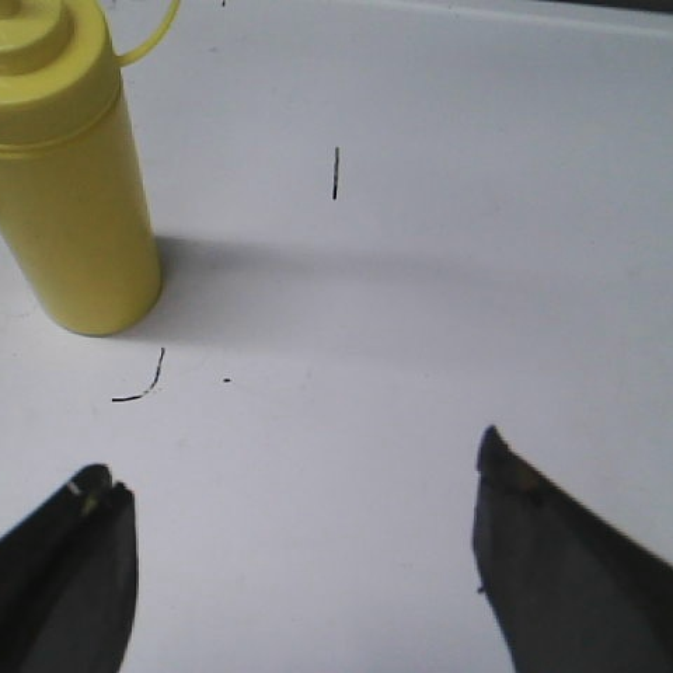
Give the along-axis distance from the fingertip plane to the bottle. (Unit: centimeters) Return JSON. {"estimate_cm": 13}
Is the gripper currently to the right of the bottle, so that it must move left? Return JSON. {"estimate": true}
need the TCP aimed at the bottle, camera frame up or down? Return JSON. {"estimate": "up"}
